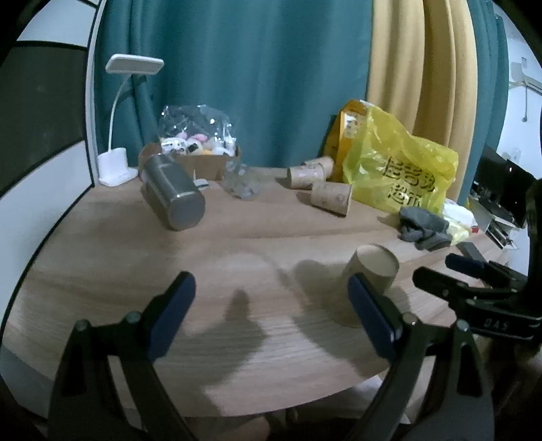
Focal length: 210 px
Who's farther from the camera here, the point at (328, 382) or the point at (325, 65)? The point at (325, 65).
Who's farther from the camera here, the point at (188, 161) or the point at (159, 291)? The point at (188, 161).
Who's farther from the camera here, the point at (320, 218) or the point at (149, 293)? The point at (320, 218).
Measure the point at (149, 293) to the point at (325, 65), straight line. 67.7 cm.
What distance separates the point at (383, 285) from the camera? 17.8 cm.
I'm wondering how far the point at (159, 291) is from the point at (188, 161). 33.2 cm.
